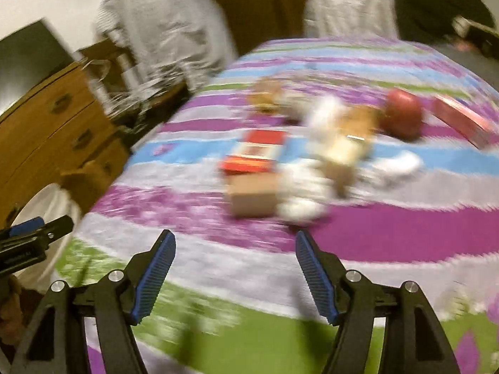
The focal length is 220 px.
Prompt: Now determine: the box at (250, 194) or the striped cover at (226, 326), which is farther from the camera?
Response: the box

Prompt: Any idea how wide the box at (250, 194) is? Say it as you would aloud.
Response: five centimetres

